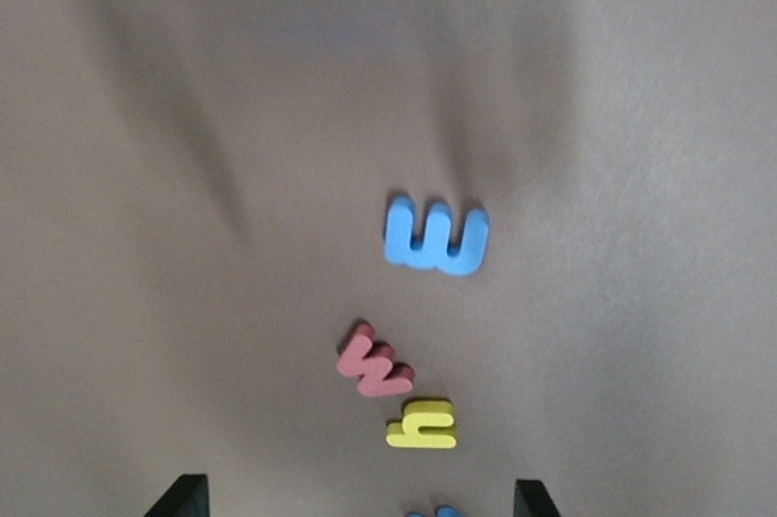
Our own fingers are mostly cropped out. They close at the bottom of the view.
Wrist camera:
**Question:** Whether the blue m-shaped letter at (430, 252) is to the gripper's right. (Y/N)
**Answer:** Y

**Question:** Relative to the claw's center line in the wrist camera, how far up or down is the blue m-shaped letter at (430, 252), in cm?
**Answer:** Up 7.7 centimetres

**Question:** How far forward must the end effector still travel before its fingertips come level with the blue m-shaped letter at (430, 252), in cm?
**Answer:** 4.5 centimetres

